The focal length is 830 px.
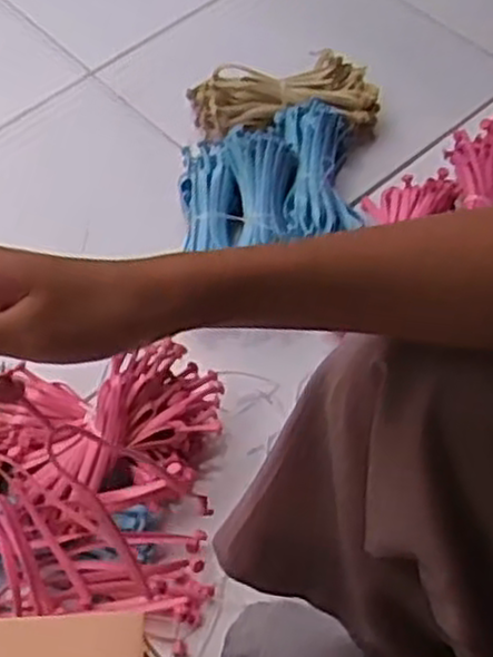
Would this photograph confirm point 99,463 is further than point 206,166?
No

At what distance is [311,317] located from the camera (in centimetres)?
37.3

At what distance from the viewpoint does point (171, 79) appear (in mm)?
1108

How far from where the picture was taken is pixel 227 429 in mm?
818

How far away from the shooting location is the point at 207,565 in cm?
72.5

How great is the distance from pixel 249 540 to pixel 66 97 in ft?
2.329

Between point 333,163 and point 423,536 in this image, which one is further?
point 333,163

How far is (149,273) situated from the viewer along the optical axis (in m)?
0.341

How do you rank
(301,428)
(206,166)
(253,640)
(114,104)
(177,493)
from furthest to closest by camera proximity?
(114,104) > (206,166) > (177,493) > (253,640) > (301,428)

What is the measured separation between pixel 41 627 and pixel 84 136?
77.8 centimetres

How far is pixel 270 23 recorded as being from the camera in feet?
3.691

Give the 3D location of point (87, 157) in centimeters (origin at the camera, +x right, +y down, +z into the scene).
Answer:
(-21.8, -23.2, 116.1)

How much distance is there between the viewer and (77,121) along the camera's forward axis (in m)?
1.104

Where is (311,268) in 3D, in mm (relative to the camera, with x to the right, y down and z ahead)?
(28, -25, 360)

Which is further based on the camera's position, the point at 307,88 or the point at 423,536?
the point at 307,88

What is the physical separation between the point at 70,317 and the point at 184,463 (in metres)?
0.463

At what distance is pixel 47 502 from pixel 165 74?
61.3 centimetres

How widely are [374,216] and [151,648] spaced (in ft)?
1.669

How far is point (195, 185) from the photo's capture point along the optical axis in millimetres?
916

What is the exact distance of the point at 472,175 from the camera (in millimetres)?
883

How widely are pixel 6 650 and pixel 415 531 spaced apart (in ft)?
0.831

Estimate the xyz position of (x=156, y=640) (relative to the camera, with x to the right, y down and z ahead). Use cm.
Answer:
(-7.8, 27.0, 70.3)

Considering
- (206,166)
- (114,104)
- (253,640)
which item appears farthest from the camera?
(114,104)
